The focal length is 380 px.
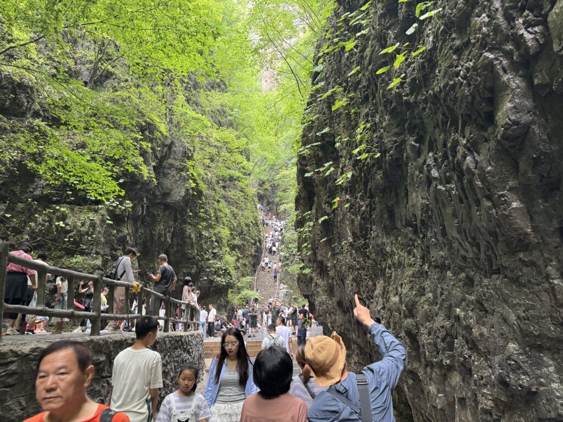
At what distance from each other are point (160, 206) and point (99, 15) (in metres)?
11.5

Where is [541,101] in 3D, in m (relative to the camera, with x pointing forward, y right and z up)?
(3.19, 2.17, 0.91)

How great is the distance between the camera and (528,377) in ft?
10.7

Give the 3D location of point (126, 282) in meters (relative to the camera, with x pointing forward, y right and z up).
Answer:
(7.14, -2.89, -1.33)

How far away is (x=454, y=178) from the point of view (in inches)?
163

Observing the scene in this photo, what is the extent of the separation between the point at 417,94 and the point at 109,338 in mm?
5430

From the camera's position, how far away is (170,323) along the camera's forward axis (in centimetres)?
1025

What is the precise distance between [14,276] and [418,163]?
6271 millimetres

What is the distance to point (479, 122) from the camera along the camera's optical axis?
3.68m

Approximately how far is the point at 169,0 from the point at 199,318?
1230 cm

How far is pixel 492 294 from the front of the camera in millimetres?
3746

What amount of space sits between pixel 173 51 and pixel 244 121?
24634mm

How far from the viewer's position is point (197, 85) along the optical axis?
27078 millimetres

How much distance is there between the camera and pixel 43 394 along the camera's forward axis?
1761 mm

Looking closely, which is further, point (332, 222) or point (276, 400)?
point (332, 222)

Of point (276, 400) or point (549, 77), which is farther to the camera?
point (549, 77)

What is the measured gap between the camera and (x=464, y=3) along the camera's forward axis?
375 cm

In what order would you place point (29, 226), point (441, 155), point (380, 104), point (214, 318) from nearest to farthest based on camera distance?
point (441, 155)
point (380, 104)
point (29, 226)
point (214, 318)

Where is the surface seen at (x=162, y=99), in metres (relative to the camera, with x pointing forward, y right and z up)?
(13.88, -4.31, 4.04)

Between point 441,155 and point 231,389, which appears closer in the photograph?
point 231,389

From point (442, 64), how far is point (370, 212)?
365 cm

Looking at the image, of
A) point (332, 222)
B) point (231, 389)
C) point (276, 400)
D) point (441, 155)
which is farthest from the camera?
point (332, 222)

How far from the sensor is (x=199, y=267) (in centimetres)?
2261
